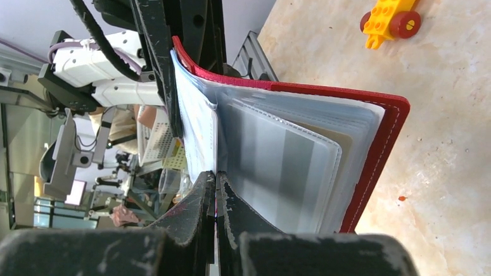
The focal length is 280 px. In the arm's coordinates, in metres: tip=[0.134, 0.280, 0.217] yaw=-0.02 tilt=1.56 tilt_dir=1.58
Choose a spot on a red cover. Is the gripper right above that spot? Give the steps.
Red cover: pixel (395, 103)
Spot straight below the gripper: (447, 232)
Gap right in the image ~ 0.080 m, ignoring height (the point only appears left of the landing spot because of the viewpoint)
Gap up in the image ~ 0.003 m
Image right, in the arm's axes = (cos(yaw), sin(yaw)) = (cos(-0.02), sin(-0.02)) = (1.000, -0.020)
Image up, in the arm's axes = (-sin(yaw), cos(yaw)) = (0.020, 1.000)
Move = gap right * image right + gap up * image up = 0.080 * (1.000, -0.020) + 0.003 * (0.020, 1.000) = (0.080, 0.001) m
Goal = tip + move = (0.134, 0.280) + (0.080, 0.001) = (0.214, 0.281) m
Length of the move = sqrt(0.080**2 + 0.001**2) = 0.080 m
Lined up (within 0.02 m)? 0.080 >= 0.02, so no
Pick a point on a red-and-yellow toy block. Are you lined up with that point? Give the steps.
Red-and-yellow toy block: pixel (391, 22)
Spot straight below the gripper: (447, 232)
Gap right in the image ~ 0.064 m, ignoring height (the point only appears left of the landing spot because of the viewpoint)
Gap up in the image ~ 0.198 m
Image right, in the arm's axes = (cos(yaw), sin(yaw)) = (cos(-0.02), sin(-0.02)) = (1.000, -0.020)
Image up, in the arm's axes = (-sin(yaw), cos(yaw)) = (0.020, 1.000)
Move = gap right * image right + gap up * image up = 0.064 * (1.000, -0.020) + 0.198 * (0.020, 1.000) = (0.068, 0.197) m
Goal = tip + move = (0.134, 0.280) + (0.068, 0.197) = (0.202, 0.477) m
Length of the move = sqrt(0.068**2 + 0.197**2) = 0.208 m
Lined up (within 0.02 m)? 0.208 >= 0.02, so no
